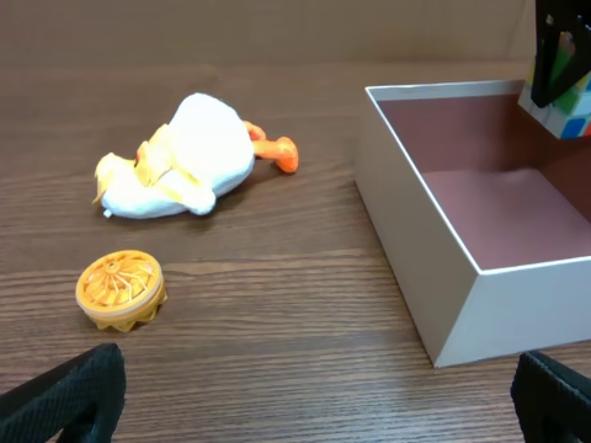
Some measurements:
**Question:** how far from the round toy near <121, 293> are the gripper tips right now
No need to be exact. Say it as you would aloud.
**Answer:** One hundred ninety-three millimetres.

**Question:** you're the gripper. is the duck near <192, 164> less than 140 millimetres from your fingertips? Yes or no?
**Answer:** No.

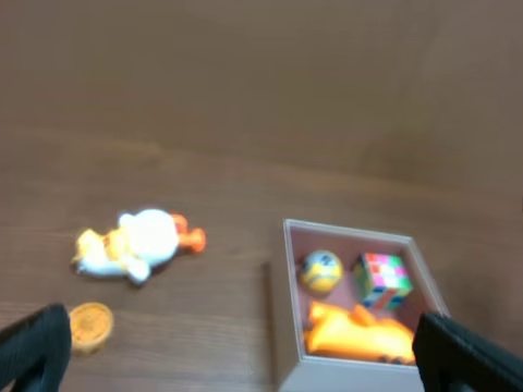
**Question:** how far from the round toy near <321, 273> are the gripper tips right now
No need to be exact. Say it as you would aloud.
**Answer:** Four hundred thirteen millimetres.

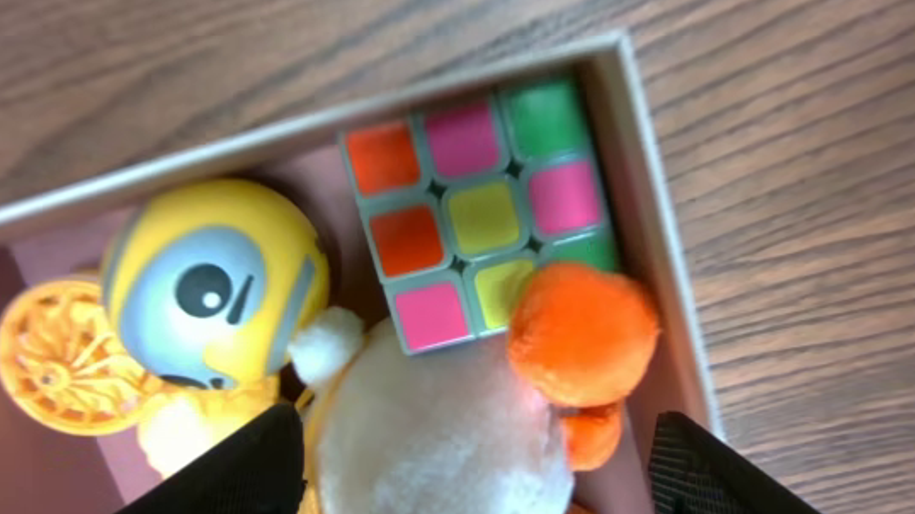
**Question:** how far from the round toy near <215, 264> are the gripper tips right now
No need to be exact. Say it as you would aloud.
**Answer:** Seventy-eight millimetres.

